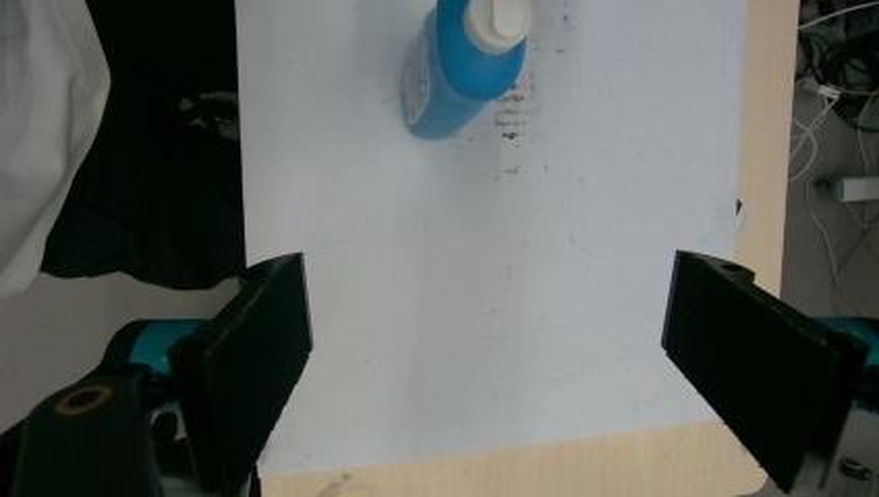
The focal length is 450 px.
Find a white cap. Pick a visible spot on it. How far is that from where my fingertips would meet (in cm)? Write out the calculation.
Where the fingertips would meet: pixel (474, 282), depth ≈ 11.2 cm
White cap: pixel (492, 25), depth ≈ 21.8 cm
Forward = object depth - fingertip depth = 21.8 - 11.2 = 10.6 cm
Right of the fingertips ≈ 1.8 cm
Down from the fingertips ≈ -11.7 cm
Total distance = sqrt(forward^2 + right^2 + down^2) = sqrt(10.6^2 + 1.8^2 + (-11.7)^2) = 15.9 cm
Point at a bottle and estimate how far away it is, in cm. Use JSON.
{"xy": [465, 56], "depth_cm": 24.2}
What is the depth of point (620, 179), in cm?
45.2
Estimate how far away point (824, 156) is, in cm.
130.0
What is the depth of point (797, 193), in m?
1.291
